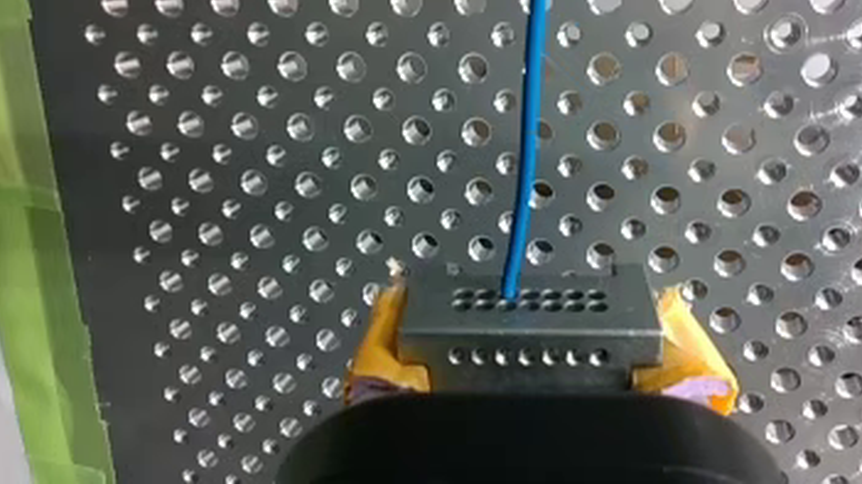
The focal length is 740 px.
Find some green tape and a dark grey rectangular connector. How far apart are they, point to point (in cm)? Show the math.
Green tape: pixel (40, 325), depth: about 29.8 cm
Dark grey rectangular connector: pixel (561, 342), depth: about 11.4 cm
Offset in the image plane: about 20.0 cm
Depth offset = 29.8 - 11.4 = 18.4 cm
Total distance = sqrt(offset in the image plane^2 + depth offset^2) = sqrt(20.0^2 + 18.4^2) = 27.2 cm
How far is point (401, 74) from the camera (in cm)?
23.3
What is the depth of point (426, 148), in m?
0.240
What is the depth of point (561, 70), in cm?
22.3
